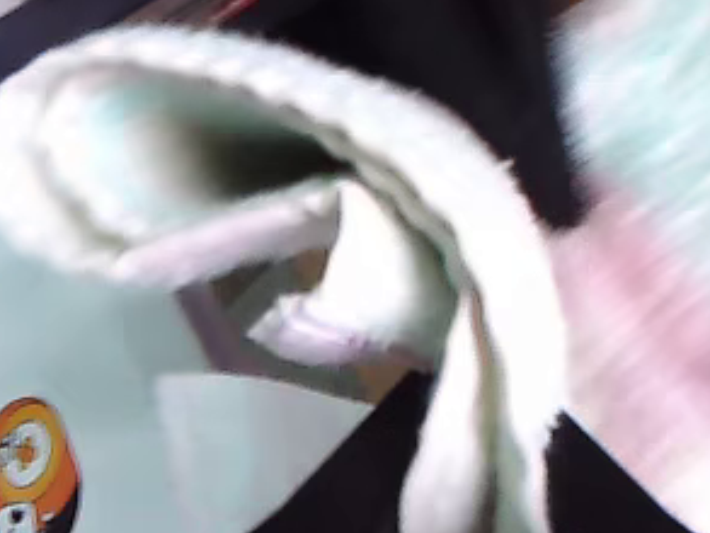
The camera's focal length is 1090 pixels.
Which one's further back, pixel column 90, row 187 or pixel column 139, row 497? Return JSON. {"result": "pixel column 139, row 497"}
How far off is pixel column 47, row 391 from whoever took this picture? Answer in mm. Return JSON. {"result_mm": 326}
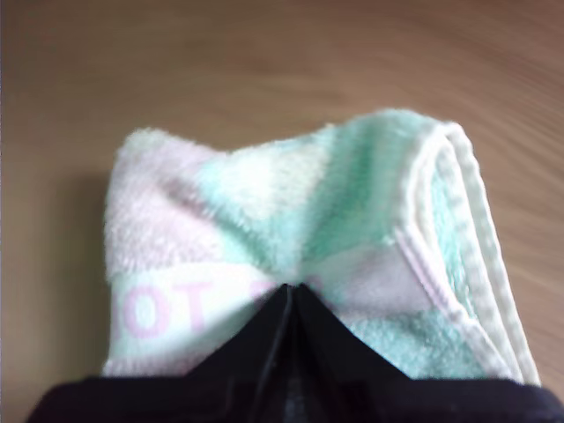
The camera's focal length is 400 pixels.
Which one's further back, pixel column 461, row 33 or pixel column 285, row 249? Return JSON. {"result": "pixel column 461, row 33"}
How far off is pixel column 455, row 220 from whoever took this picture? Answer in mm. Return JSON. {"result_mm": 131}
